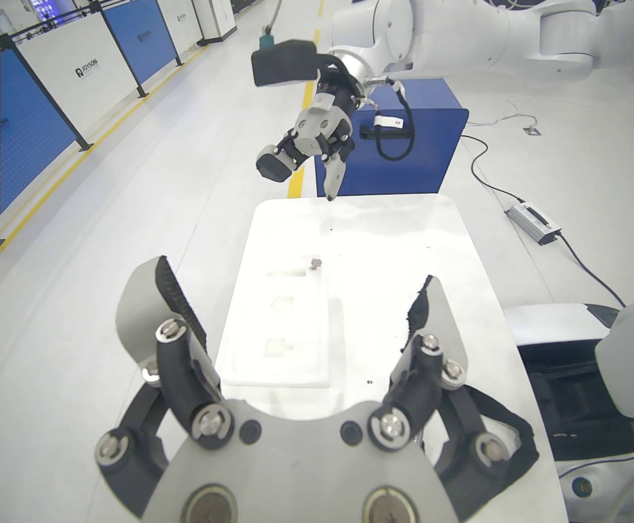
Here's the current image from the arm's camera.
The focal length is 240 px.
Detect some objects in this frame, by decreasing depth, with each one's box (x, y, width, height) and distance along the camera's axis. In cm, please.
1. white partition panel: [158, 0, 45, 54]; 396.5 cm
2. blue partition panel: [104, 0, 72, 83]; 304.4 cm
3. white partition panel: [19, 14, 118, 119]; 238.0 cm
4. silver power adapter: [506, 202, 55, 43]; 125.9 cm
5. small metal part: [156, 318, 31, 25]; 8.2 cm
6. small metal part: [142, 360, 18, 28]; 8.1 cm
7. small metal part: [441, 358, 26, 32]; 7.6 cm
8. small metal part: [94, 432, 35, 35]; 6.2 cm
9. small metal part: [192, 404, 39, 36]; 6.0 cm
10. small metal part: [239, 419, 23, 26]; 6.0 cm
11. small metal part: [340, 420, 23, 26]; 6.0 cm
12. small metal part: [475, 432, 35, 36]; 5.9 cm
13. small metal part: [370, 408, 41, 42]; 5.8 cm
14. small metal part: [180, 484, 57, 39]; 4.8 cm
15. small metal part: [363, 487, 54, 36]; 4.7 cm

